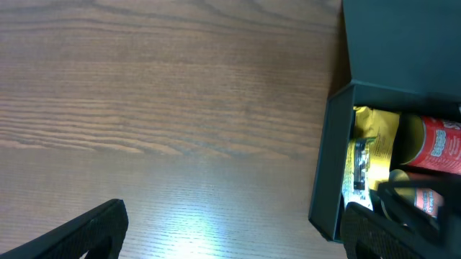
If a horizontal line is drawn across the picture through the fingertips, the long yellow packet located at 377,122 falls above it.
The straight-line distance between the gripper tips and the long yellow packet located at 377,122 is 29.3 cm.
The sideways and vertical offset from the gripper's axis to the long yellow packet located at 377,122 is 19.4 cm to the right and 5.6 cm down.
